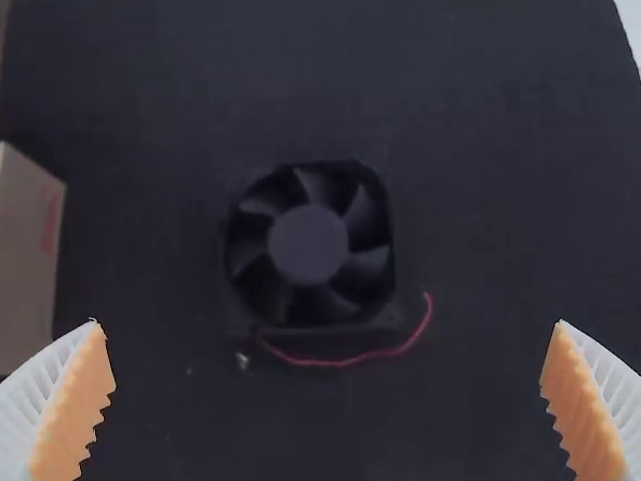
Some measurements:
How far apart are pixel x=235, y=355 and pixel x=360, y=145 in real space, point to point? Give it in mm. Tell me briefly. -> About 144 mm.
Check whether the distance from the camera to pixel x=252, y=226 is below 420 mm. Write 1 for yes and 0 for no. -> 1
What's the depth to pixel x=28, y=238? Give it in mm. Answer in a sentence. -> That's 314 mm.
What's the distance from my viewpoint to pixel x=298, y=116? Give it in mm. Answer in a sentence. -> It's about 361 mm away.
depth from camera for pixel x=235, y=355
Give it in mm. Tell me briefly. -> Around 331 mm.
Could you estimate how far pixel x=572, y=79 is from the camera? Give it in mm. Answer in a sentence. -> That's 358 mm.
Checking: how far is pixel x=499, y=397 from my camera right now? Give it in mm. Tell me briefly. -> About 318 mm from the camera.
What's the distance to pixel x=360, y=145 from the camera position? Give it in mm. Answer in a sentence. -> I'd say 354 mm.
